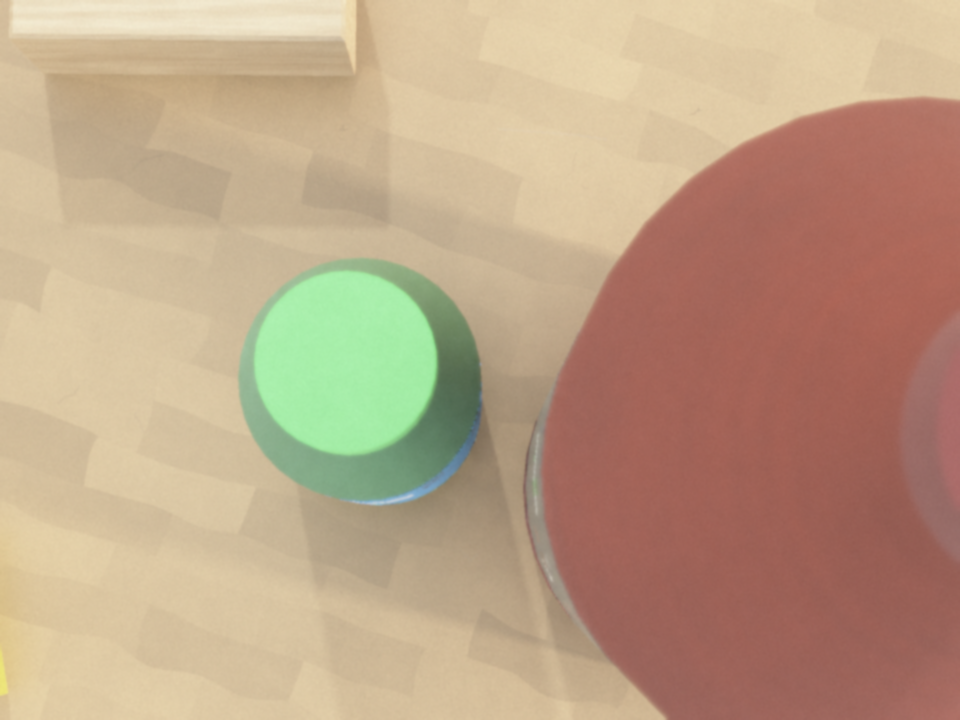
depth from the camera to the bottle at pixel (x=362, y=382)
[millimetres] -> Looks like 359 millimeters.
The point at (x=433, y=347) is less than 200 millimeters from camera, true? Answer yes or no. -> No.
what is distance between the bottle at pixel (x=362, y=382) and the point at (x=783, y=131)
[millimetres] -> It's about 117 millimeters.
